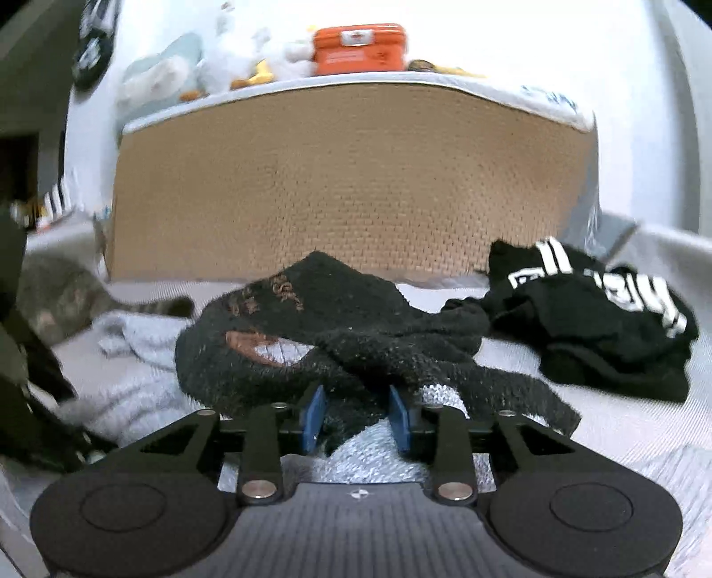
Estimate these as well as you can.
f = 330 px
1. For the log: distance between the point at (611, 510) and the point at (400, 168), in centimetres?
62.4 cm
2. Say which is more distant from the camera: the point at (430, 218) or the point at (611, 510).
the point at (430, 218)
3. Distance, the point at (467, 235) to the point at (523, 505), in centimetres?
58.9 cm
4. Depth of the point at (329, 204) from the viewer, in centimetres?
61.7 cm
